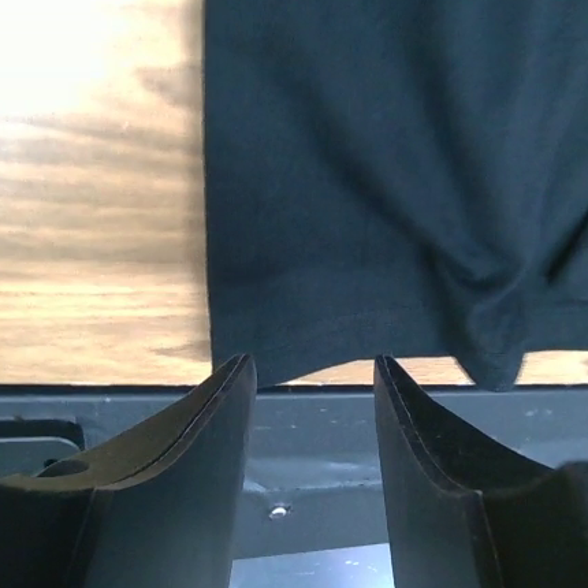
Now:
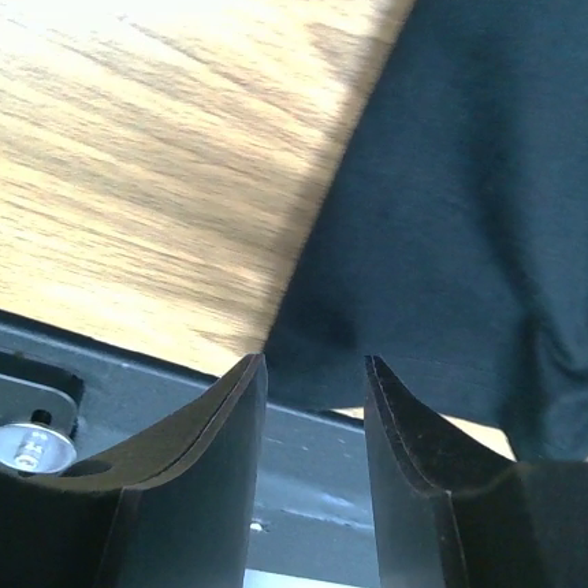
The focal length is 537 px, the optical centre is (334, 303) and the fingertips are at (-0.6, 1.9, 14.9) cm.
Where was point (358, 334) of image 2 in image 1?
[283, 307]
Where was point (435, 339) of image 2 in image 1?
[355, 293]
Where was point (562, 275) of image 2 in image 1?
[427, 204]
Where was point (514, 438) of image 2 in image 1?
[461, 359]
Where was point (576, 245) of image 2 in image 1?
[427, 175]
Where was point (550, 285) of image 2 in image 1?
[420, 216]
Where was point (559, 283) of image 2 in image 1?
[428, 212]
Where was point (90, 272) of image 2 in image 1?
[46, 328]
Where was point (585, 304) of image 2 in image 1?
[462, 222]
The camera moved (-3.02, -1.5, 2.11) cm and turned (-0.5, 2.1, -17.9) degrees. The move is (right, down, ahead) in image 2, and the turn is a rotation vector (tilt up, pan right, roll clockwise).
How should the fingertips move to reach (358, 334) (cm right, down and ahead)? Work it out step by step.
Match in image 1: (283, 307)
Lens distortion: small
With the camera's turn undone = (283, 307) rotated by (0.5, -2.1, 17.9) degrees = (265, 283)
Disparity in x = 265 - 358 = -93 px
Pixels from centre = 265 - 334 = -69 px
Depth = (focal length * move right - pixels from centre * move ahead) / disparity = (537 * (-3.02) - (-69) * 2.11) / (-93) = (-1621.74 - (-145.59)) / (-93) = -1476.15 / (-93) = 15.9 cm
Right of the camera = (x - centre x) * depth / focal length = (358 - 334) * 15.9 / 537 = 0.7 cm
Down from the camera = (y - centre y) * depth / focal length = (334 - 303) * 15.9 / 537 = 0.9 cm
From the fingertips = (right, down, depth) - fingertips = (0.7, 0.9, 15.9) - (-0.6, 1.9, 14.9) = (1.3, -1.0, 1.0) cm
If I closed now, would that point be between the fingertips? maybe
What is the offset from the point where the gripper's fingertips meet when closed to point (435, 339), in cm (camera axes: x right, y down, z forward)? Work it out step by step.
Match in image 1: (355, 293)
Lens distortion: small
With the camera's turn undone = (355, 293) rotated by (0.5, -2.1, 17.9) degrees = (338, 292)
Disparity in x = 338 - 435 = -97 px
Pixels from centre = 338 - 334 = 4 px
Depth = (focal length * move right - pixels from centre * move ahead) / disparity = (537 * (-3.02) - 4 * 2.11) / (-97) = (-1621.74 - 8.44) / (-97) = -1630.18 / (-97) = 16.8 cm
Right of the camera = (x - centre x) * depth / focal length = (435 - 334) * 16.8 / 537 = 3.2 cm
Down from the camera = (y - centre y) * depth / focal length = (339 - 303) * 16.8 / 537 = 1.1 cm
From the fingertips = (right, down, depth) - fingertips = (3.2, 1.1, 16.8) - (-0.6, 1.9, 14.9) = (3.8, -0.8, 1.9) cm
If I closed now, would that point be between the fingertips? no
